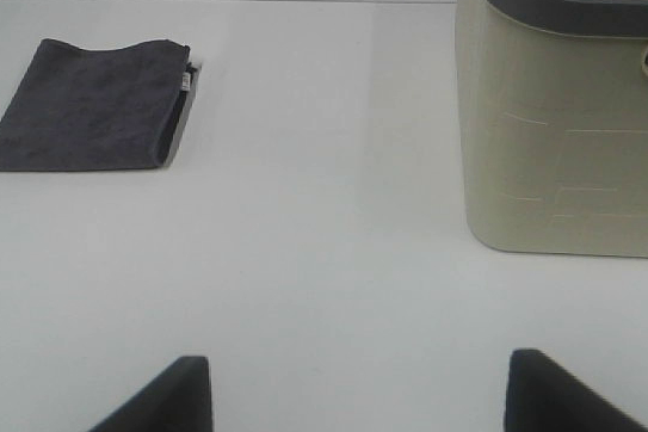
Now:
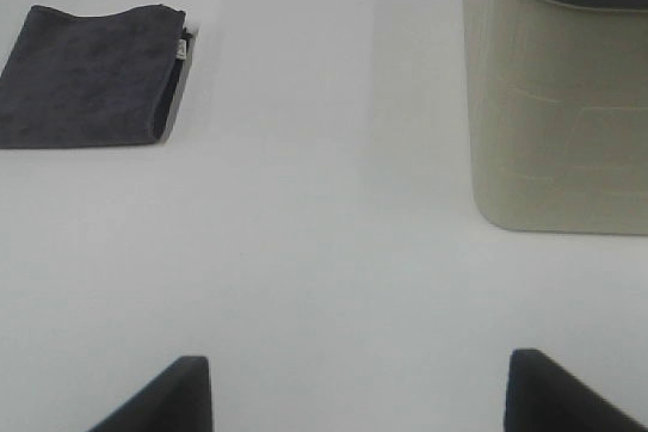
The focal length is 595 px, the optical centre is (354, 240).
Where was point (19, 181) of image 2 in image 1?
[25, 203]
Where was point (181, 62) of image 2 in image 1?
[186, 94]
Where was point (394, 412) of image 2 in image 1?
[390, 425]
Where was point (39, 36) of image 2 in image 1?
[49, 67]
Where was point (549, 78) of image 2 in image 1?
[537, 101]
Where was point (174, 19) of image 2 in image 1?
[180, 53]
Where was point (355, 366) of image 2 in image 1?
[351, 381]
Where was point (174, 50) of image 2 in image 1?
[179, 82]
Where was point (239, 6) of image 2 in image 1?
[241, 43]
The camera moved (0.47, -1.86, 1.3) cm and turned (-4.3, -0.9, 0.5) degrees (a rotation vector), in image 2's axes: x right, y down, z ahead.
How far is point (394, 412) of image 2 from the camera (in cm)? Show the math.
In image 1: (390, 425)
Lens distortion: small
With the camera's turn undone = (390, 425) rotated by (4.3, 0.9, -0.5) degrees = (400, 377)
Shift in y = 377 - 412 = -35 px
Pixels from centre = 377 - 240 = 137 px
Depth = (focal length * move down - pixels from centre * move ahead) / shift = (595 * (-1.86) - 137 * 1.3) / (-35) = (-1106.7 - 178.1) / (-35) = -1284.8 / (-35) = 36.7 cm
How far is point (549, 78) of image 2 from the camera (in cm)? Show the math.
In image 1: (537, 101)
Lens distortion: small
With the camera's turn undone = (537, 101) rotated by (4.3, 0.9, -0.5) degrees = (550, 50)
Shift in y = 50 - 78 = -28 px
Pixels from centre = 50 - 240 = -190 px
Depth = (focal length * move down - pixels from centre * move ahead) / shift = (595 * (-1.86) - (-190) * 1.3) / (-28) = (-1106.7 - (-247)) / (-28) = -859.7 / (-28) = 30.7 cm
